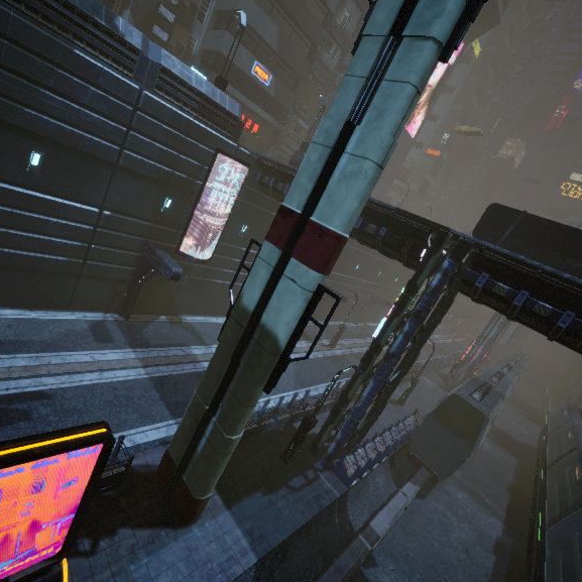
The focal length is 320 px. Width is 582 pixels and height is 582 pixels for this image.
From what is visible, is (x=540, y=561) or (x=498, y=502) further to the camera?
(x=498, y=502)

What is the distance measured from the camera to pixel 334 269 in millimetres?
33666

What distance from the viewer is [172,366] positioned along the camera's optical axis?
56.3ft

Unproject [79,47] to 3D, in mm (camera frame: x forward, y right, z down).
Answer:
(12345, -8505, -9769)

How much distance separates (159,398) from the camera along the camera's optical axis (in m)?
14.6

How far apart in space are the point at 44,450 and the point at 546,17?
380 ft

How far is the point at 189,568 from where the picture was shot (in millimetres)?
9370

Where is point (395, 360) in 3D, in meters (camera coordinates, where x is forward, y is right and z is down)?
(13.98, 4.43, 2.93)

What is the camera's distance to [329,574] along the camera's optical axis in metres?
11.6

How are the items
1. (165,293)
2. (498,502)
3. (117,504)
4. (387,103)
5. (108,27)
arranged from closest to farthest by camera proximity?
1. (387,103)
2. (117,504)
3. (108,27)
4. (165,293)
5. (498,502)

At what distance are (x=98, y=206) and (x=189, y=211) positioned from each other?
16.0 feet

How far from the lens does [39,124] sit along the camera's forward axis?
12.4 metres

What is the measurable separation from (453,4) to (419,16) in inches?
26.2

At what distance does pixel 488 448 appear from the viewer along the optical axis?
97.6ft

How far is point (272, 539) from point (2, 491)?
8.31 m

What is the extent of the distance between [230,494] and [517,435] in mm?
37305

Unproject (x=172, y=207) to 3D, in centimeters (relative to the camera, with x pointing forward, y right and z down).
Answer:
(1823, -682, -485)

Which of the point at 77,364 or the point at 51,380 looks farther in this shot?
the point at 77,364

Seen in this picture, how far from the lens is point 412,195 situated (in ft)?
253

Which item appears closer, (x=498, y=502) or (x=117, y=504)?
(x=117, y=504)

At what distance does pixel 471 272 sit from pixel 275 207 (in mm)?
14480

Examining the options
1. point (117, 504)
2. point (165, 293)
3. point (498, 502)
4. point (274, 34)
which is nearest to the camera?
point (117, 504)

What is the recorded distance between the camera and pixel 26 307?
15693 millimetres
